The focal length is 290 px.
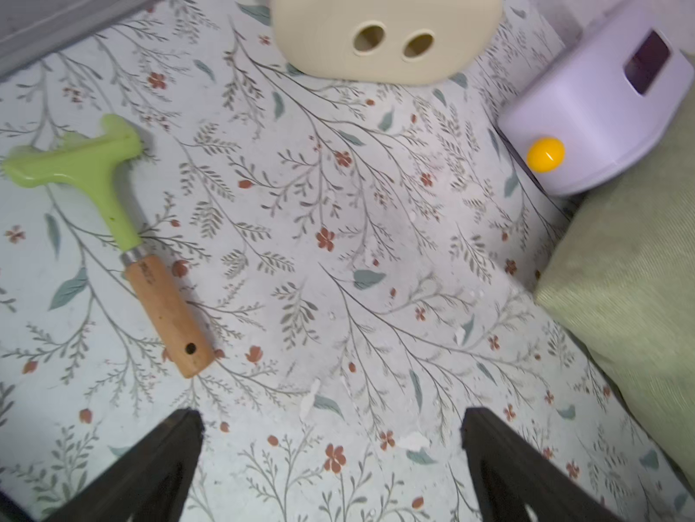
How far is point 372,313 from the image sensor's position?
25.1 centimetres

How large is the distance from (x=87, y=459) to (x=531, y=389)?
360 millimetres

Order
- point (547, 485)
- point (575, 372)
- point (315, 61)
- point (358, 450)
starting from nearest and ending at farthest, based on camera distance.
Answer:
point (547, 485) < point (358, 450) < point (315, 61) < point (575, 372)

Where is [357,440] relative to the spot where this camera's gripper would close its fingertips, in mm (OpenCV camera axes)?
(10, 82, 135)

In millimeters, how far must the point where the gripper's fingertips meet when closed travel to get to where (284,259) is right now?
156

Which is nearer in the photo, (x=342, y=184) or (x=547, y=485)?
(x=547, y=485)

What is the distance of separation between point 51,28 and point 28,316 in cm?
19.6

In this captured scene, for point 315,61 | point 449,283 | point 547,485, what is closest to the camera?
point 547,485

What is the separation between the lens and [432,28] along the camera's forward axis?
9.37 inches

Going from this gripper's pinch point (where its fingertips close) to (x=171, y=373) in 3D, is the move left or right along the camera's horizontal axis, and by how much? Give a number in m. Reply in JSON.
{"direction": "left", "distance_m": 0.118}

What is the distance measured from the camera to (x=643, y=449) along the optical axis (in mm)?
328

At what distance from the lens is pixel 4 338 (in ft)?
0.560

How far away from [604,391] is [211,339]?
40.0 cm

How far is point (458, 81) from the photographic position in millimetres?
335

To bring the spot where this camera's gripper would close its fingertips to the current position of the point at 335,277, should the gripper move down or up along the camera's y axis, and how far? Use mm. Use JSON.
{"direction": "up", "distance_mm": 37}

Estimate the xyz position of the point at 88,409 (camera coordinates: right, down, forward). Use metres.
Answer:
(-0.162, 0.088, 0.179)

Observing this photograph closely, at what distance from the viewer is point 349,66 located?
0.260 metres

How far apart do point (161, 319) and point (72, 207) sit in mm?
99

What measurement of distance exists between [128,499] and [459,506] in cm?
27.5

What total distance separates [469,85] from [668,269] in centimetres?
24.8

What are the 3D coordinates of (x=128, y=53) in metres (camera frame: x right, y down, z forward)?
(-0.171, -0.151, 0.221)

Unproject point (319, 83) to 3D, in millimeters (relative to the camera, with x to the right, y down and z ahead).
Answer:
(-27, -155, 271)

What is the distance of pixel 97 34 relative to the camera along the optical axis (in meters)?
0.216

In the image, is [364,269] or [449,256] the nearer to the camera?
[364,269]

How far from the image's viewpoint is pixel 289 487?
0.209 m

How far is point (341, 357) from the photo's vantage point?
23.7cm
